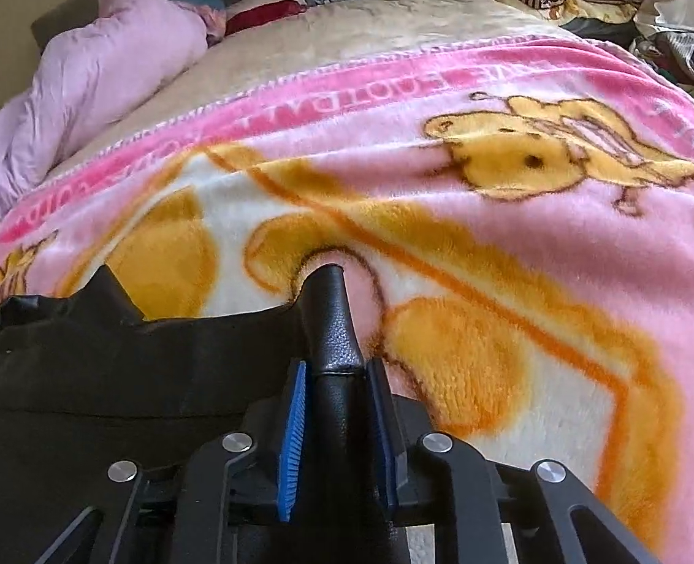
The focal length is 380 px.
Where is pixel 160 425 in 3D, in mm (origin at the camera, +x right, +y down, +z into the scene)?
(-80, 63, 140)

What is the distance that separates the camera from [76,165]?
0.53 meters

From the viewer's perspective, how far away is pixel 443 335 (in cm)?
15.6

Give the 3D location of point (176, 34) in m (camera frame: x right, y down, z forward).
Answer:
(-0.427, -0.627, 0.731)

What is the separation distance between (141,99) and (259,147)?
0.64m

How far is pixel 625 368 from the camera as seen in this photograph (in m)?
0.12

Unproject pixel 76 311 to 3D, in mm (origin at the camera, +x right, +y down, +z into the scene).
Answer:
(-172, 20, 195)

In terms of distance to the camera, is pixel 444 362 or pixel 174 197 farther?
pixel 174 197

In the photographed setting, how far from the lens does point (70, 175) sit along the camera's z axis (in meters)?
0.44

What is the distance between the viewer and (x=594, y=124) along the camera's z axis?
24.1cm

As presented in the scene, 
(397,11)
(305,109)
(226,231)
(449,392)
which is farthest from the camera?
(397,11)

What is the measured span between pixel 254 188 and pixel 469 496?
0.785ft

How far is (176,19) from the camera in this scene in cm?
72.7

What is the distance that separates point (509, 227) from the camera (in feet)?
0.58

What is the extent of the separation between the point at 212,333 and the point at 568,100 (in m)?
0.34

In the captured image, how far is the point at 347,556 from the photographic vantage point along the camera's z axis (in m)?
0.09

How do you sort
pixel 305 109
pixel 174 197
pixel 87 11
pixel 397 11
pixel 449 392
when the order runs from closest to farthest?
pixel 449 392 → pixel 174 197 → pixel 305 109 → pixel 397 11 → pixel 87 11

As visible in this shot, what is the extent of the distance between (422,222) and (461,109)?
161mm

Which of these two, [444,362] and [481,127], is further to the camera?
[481,127]

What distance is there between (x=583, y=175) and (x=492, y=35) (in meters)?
0.44

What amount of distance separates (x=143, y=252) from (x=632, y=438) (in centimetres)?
30.7

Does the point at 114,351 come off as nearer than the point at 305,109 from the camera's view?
Yes

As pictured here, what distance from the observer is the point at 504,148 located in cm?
22.6
